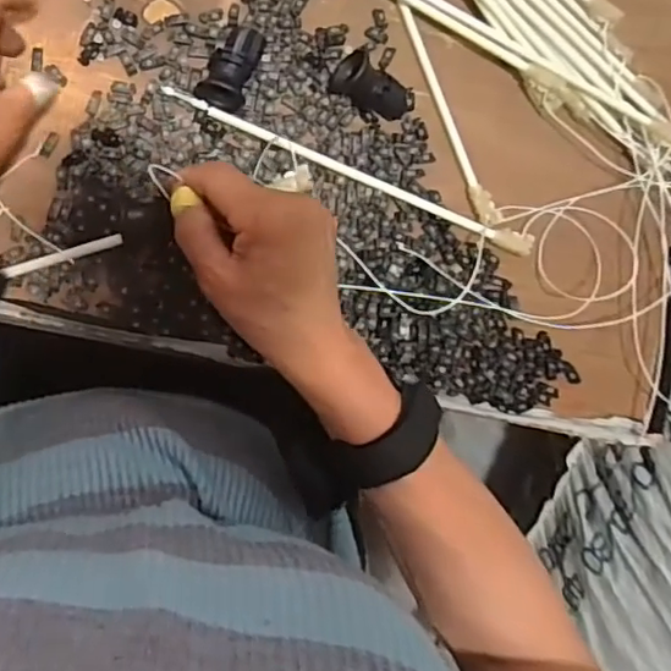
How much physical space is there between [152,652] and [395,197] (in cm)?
28.2

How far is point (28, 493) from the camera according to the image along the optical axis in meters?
0.386

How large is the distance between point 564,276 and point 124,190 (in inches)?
11.42

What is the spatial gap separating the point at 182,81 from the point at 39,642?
0.291 m

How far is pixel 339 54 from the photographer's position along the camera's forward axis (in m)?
0.412

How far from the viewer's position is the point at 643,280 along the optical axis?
49.3cm

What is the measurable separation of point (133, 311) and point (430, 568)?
8.09 inches

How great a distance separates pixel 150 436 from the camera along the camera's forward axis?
411mm

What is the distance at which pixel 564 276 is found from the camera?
18.96 inches

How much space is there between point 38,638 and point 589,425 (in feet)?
1.188

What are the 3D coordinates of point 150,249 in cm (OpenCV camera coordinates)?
(-11.1, -5.3, 40.0)

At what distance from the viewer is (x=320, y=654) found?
265mm

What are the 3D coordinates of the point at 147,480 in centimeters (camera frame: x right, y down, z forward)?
(-10.7, 7.4, 39.7)

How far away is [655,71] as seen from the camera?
0.478 m

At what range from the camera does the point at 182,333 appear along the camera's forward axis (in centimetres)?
41.6

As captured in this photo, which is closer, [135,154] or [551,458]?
[135,154]

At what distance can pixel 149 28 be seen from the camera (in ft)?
1.243

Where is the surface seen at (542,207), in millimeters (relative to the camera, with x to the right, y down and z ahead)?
(131, -90, 467)

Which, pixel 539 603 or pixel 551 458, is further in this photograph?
pixel 551 458

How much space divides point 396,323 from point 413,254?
44mm
